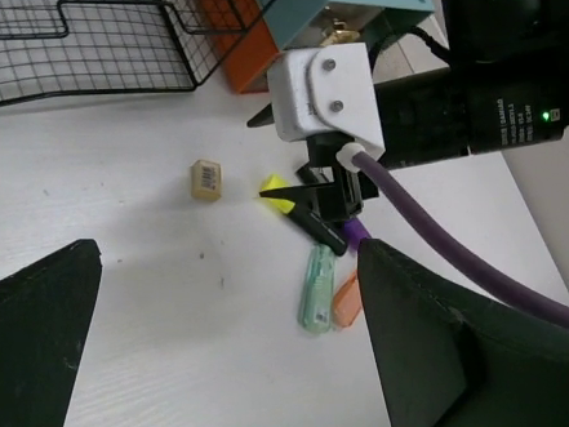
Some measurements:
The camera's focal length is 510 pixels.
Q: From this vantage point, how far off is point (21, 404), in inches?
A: 3.7 inches
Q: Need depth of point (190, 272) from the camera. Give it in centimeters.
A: 40.3 centimeters
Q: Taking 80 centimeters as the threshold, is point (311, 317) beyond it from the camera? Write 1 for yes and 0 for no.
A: 0
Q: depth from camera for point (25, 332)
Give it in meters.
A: 0.096 meters
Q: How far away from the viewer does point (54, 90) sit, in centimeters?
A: 38.7 centimeters
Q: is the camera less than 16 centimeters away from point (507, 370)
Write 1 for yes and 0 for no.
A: 1
